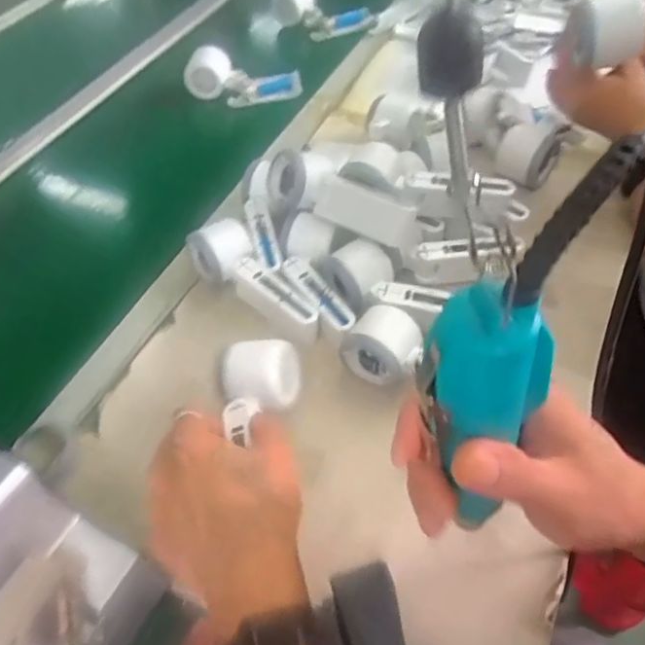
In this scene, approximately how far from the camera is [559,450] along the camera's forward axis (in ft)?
0.84

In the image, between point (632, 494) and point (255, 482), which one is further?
point (255, 482)

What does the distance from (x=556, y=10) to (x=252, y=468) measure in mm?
839

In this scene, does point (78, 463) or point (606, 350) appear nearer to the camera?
point (606, 350)

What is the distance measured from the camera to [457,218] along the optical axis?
0.56 meters

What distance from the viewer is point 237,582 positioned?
285mm

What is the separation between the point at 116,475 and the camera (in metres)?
0.47

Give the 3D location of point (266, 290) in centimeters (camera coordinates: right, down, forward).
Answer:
(-5.3, -2.9, 52.4)

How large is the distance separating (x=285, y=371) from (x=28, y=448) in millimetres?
214

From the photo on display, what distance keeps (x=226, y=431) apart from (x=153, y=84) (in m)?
0.89

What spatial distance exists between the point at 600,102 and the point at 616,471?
1.421 feet

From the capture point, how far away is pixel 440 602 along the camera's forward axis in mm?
392

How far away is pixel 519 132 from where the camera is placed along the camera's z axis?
2.176 feet

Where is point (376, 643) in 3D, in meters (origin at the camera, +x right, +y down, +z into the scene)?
(0.027, 0.162, 0.279)

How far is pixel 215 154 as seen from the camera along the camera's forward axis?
3.889ft

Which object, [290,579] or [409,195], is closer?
[290,579]

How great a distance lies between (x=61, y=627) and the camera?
0.31 metres

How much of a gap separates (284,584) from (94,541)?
0.452 ft

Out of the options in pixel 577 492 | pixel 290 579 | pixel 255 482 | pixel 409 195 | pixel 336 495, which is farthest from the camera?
pixel 409 195

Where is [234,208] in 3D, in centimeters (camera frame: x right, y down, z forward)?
(-9.5, -12.1, 61.4)

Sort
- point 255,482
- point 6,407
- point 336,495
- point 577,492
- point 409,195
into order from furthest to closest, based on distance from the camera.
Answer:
point 6,407 > point 409,195 > point 336,495 > point 255,482 > point 577,492

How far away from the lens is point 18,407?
88.3 centimetres

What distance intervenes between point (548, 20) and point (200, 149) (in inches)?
26.36
